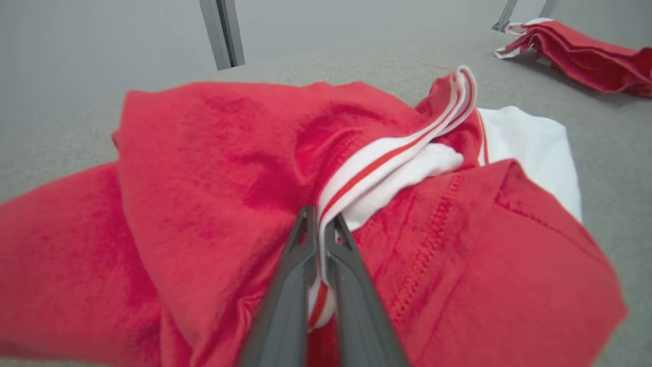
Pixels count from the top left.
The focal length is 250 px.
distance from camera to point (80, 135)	6 in
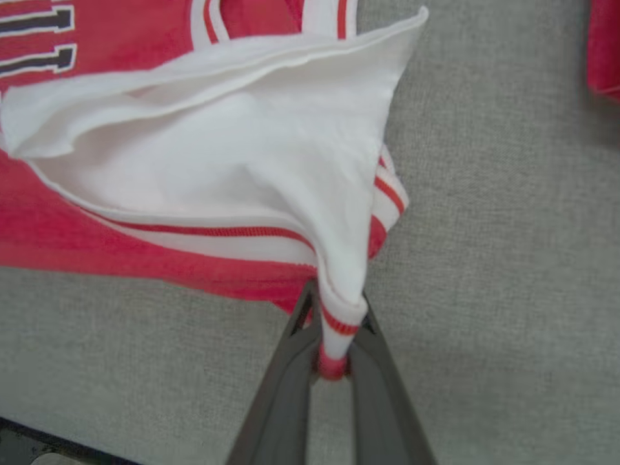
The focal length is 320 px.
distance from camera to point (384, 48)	4 in
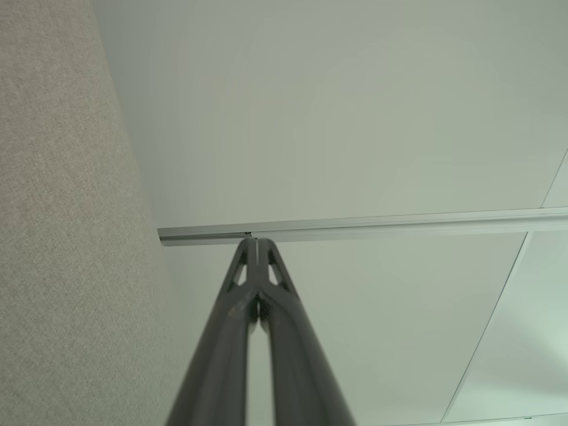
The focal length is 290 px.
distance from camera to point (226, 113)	16 in
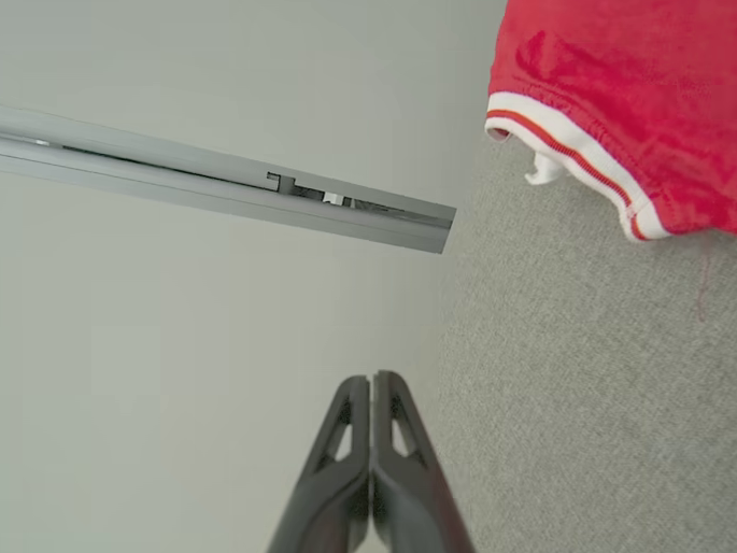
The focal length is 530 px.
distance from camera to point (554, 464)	9 in
